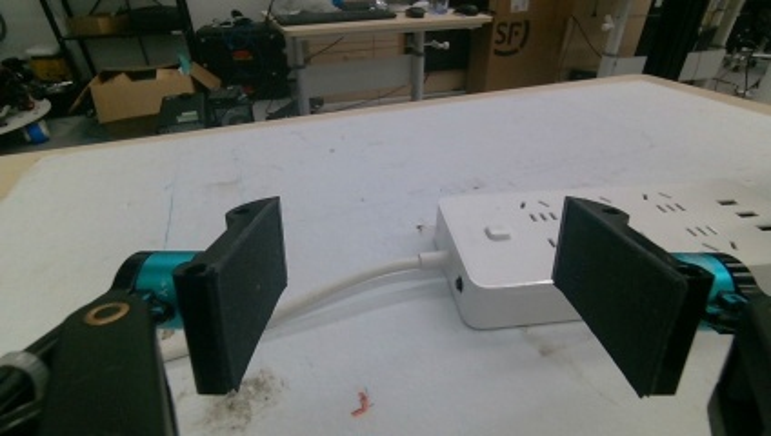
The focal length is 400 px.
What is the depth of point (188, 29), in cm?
254.8
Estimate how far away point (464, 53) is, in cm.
263.8
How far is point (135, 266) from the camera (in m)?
0.078
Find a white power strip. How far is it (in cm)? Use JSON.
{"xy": [708, 217], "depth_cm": 23.7}
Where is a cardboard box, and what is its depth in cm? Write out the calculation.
Location: (515, 44)
Opposite edges: (471, 46), (560, 46)
Apparent span = 560 − 471 = 89 px
Physical span ≈ 58.3 cm
Depth = focal length × physical span / apparent span = 400 × 58.3 / 89 = 262.0 cm
